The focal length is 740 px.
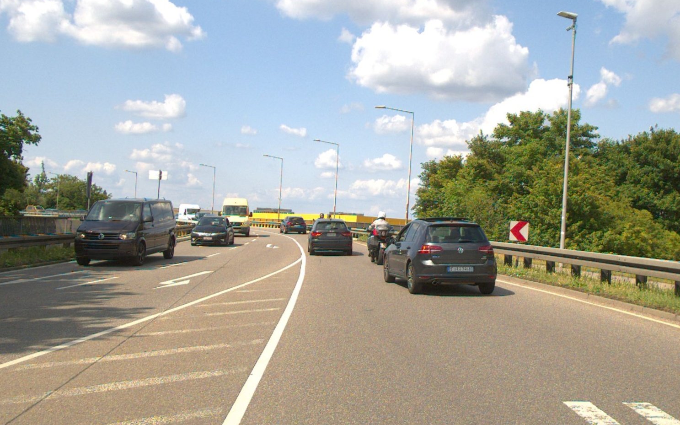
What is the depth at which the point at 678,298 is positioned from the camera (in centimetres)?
1231

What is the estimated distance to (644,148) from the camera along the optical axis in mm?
44867

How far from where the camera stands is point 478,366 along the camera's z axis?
758cm

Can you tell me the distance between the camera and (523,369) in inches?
293

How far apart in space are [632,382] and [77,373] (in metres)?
5.31

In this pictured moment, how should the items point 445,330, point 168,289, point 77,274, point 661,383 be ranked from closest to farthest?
point 661,383 < point 445,330 < point 168,289 < point 77,274

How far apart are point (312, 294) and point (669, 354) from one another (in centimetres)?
750

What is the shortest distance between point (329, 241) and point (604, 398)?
72.5ft

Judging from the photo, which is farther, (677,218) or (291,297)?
(677,218)

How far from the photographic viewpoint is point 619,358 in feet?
26.8

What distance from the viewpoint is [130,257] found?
873 inches

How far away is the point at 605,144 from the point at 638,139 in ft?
10.6

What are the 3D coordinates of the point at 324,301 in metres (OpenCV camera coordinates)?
(-0.27, 1.53, 13.32)

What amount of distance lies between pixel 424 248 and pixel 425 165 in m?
37.7

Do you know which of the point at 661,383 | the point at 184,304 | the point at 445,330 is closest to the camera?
the point at 661,383

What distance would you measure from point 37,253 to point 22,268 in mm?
2168

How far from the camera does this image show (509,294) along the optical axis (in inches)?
582

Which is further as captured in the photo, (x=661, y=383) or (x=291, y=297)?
(x=291, y=297)

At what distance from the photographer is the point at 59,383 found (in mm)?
6727

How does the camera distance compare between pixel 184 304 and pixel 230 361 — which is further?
pixel 184 304

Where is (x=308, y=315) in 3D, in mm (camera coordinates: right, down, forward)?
(-486, 1516, 11463)

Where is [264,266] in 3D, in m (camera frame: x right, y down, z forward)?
(-2.29, 1.58, 22.61)

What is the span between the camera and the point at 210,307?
491 inches
